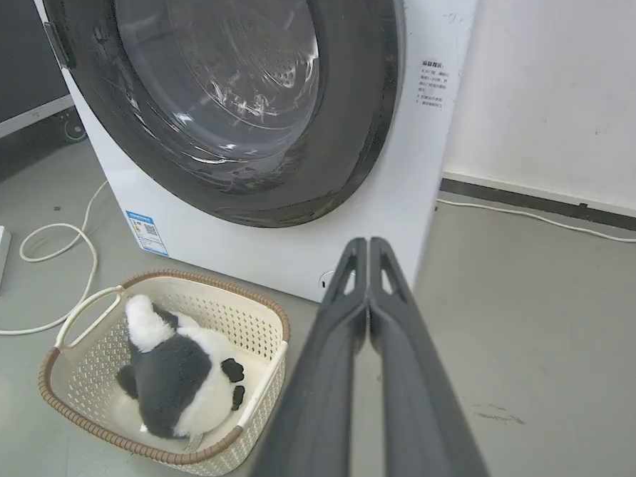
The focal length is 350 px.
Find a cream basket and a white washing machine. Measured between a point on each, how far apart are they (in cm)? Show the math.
Cream basket: at (84, 361), depth ≈ 49.7 cm
White washing machine: at (262, 83), depth ≈ 48.5 cm
Gap across the image ≈ 47.9 cm
Depth gap = 49.7 − 48.5 = 1.2 cm
Distance = √(gap across the image² + depth gap²) = √(47.9² + 1.2²) = 47.9 cm
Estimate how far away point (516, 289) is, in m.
0.787
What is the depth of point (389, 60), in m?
0.329
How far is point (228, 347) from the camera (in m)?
0.528
